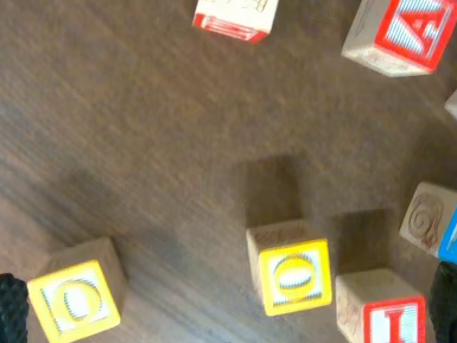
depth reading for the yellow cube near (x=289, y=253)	0.17 m.
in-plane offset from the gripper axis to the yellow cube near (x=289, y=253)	Right: 0.03 m, down: 0.04 m.
